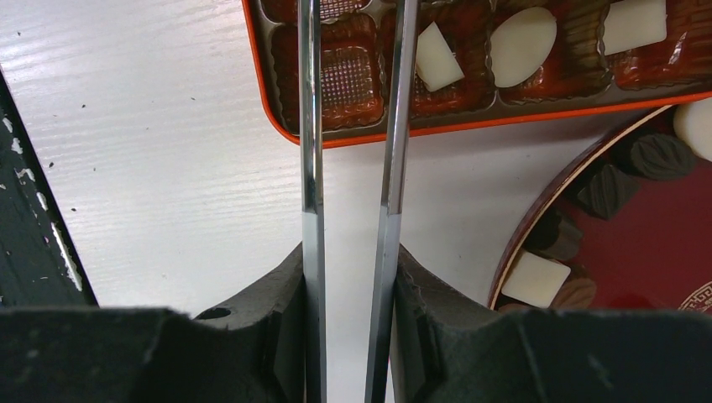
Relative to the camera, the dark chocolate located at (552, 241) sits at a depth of 181 millimeters.
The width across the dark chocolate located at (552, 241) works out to 23 millimeters.
